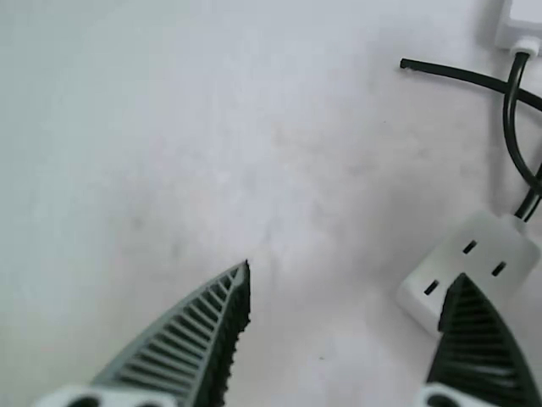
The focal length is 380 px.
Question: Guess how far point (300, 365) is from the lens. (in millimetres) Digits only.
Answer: 162

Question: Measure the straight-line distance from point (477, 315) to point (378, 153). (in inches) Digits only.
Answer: 4.2

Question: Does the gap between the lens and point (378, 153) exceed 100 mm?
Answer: yes

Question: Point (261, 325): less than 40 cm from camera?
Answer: yes

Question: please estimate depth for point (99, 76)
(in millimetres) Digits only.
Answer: 268

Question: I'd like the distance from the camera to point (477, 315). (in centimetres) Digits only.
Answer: 9.8

